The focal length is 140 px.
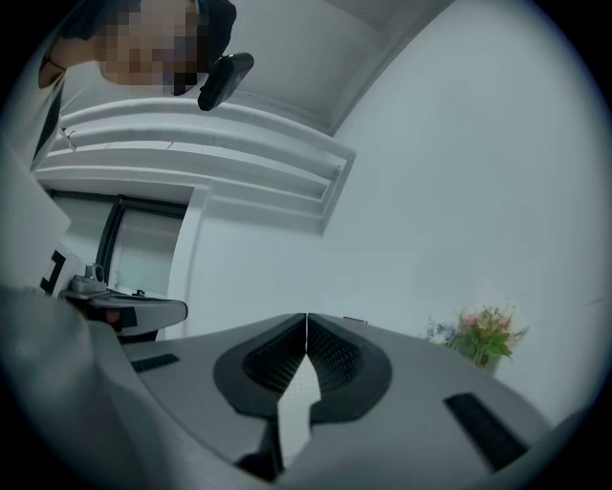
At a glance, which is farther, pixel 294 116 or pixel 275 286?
pixel 294 116

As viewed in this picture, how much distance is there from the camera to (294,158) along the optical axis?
78.3cm

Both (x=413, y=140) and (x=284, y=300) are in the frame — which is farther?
(x=284, y=300)

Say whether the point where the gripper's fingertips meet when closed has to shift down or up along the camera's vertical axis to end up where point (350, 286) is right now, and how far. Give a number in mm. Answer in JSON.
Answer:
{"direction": "down", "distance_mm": 164}

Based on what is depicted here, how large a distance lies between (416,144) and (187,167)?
124.7 cm

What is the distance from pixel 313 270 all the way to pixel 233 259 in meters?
0.494

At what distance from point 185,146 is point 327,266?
46.15 inches

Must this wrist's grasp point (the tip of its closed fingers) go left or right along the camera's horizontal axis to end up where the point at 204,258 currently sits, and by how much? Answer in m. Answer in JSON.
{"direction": "left", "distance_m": 0.546}

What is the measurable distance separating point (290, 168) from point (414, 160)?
2.445 feet

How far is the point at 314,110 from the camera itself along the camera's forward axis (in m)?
1.244

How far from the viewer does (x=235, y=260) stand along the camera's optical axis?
0.750m

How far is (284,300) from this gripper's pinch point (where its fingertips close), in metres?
0.772

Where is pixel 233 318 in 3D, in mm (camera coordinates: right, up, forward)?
(-391, -401, 671)

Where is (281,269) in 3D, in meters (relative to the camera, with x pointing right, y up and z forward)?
(-0.154, -0.159, 0.854)

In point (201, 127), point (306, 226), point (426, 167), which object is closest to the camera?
point (426, 167)

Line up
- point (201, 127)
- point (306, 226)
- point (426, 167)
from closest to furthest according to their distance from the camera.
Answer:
point (426, 167)
point (201, 127)
point (306, 226)

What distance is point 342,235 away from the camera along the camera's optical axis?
0.798 m

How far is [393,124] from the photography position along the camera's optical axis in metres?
0.503

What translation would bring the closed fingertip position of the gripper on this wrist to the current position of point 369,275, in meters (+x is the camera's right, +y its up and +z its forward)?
(0.277, -0.086, 0.481)

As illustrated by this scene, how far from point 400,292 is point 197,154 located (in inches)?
48.76

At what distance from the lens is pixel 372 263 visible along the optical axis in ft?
1.910

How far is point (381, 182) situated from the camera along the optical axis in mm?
579

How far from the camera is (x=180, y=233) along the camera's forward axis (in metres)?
0.618

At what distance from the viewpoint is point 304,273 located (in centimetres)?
91.2

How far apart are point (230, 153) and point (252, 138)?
0.664ft

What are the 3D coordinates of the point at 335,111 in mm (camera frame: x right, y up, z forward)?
(294, 1383, 1192)

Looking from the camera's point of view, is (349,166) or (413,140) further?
(349,166)
